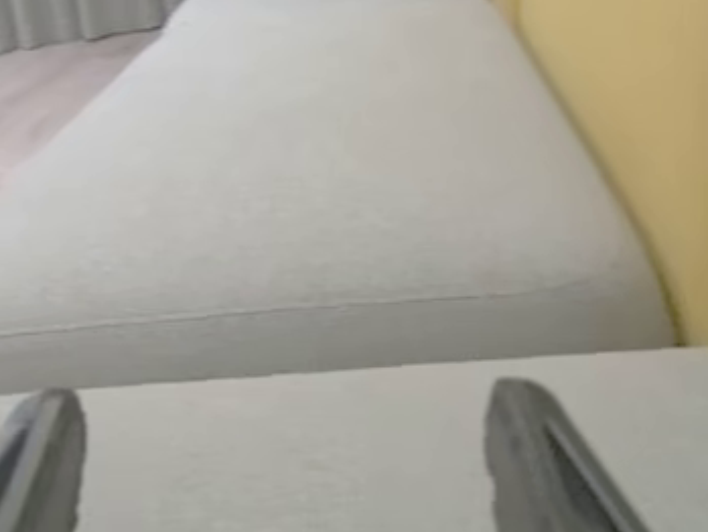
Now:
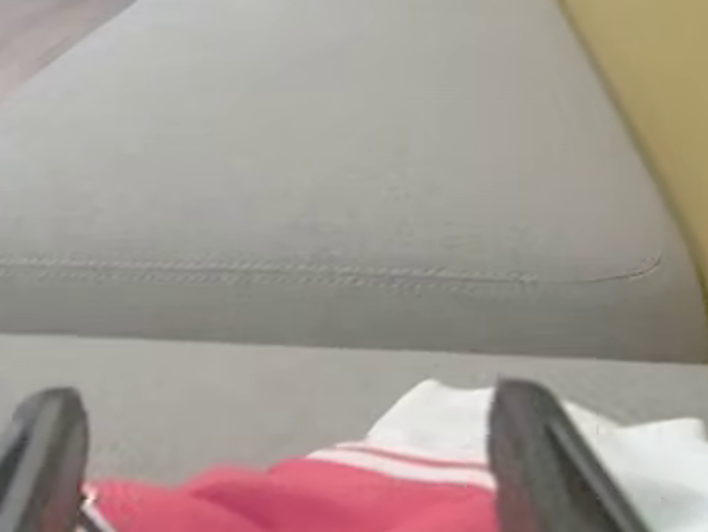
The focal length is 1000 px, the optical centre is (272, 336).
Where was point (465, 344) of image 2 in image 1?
[455, 354]
